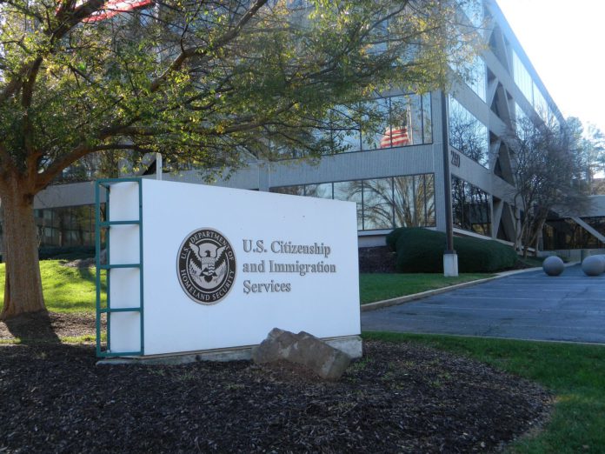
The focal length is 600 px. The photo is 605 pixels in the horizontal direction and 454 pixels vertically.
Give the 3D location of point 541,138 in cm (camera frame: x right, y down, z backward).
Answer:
(1371, -507, -3453)

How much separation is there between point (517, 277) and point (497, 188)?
48.4 ft

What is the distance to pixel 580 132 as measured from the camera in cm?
3853

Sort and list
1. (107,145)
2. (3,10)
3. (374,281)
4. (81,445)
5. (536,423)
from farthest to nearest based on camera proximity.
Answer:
(374,281), (107,145), (3,10), (536,423), (81,445)

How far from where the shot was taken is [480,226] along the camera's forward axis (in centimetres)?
3325

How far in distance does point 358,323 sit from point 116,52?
5.42 m

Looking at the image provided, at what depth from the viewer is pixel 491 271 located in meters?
26.0

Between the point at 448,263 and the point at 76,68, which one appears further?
the point at 448,263

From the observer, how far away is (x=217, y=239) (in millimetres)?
6668

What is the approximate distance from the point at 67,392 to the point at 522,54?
47.6 m

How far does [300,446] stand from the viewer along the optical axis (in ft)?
13.8

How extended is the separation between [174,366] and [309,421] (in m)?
2.10

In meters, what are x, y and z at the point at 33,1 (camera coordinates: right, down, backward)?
(-4.34, -3.64, -9.70)

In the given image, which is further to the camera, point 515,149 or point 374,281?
point 515,149

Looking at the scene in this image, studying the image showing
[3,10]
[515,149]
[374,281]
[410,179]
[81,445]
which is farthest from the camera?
[515,149]

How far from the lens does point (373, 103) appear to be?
1246 centimetres

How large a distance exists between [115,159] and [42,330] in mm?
7460

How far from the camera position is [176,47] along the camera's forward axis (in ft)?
35.9

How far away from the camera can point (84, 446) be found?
4.21 meters

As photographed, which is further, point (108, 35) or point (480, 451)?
point (108, 35)

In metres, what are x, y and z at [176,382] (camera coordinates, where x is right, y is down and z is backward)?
(-1.13, 1.39, -5.38)

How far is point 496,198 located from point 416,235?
13953 millimetres

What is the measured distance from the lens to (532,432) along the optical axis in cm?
499
